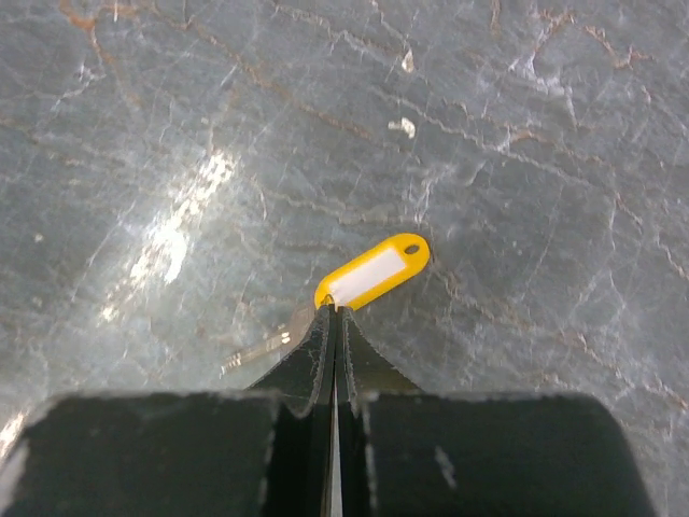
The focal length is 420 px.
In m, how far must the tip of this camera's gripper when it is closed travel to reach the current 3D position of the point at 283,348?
0.036

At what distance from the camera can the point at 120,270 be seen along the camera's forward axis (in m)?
0.170

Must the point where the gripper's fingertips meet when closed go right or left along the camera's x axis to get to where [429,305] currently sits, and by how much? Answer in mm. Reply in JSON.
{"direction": "right", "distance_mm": 37}

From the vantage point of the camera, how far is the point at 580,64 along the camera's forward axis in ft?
0.544

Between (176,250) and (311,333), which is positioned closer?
(311,333)

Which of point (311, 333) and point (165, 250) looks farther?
point (165, 250)

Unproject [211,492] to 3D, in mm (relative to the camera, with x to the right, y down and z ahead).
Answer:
(-9, 17, 30)

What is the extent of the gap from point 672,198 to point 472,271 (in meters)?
0.087

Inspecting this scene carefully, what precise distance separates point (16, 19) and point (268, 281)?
0.464 ft

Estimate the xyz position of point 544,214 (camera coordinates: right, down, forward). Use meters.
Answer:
(0.082, -0.018, 0.170)

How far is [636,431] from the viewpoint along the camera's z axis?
17.6cm

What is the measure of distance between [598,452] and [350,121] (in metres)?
0.153

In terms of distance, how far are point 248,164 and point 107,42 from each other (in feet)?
0.239

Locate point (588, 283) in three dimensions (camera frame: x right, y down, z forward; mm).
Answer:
(101, 10, 172)

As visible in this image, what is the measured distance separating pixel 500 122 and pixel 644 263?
0.083m

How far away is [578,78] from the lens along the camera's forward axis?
166mm

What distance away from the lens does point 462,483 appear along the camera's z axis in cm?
3.0

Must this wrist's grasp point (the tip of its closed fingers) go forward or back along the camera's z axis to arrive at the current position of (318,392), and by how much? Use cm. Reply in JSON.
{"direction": "back", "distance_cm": 7.0}

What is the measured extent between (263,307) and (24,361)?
0.102 metres

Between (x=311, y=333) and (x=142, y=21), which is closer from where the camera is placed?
(x=311, y=333)

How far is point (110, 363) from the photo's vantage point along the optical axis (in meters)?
0.173

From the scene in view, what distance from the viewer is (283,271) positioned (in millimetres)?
171

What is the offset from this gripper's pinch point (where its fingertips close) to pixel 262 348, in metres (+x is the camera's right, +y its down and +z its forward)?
(-0.031, 0.016, 0.024)

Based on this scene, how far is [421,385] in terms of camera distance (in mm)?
174

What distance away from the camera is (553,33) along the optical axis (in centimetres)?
16.5
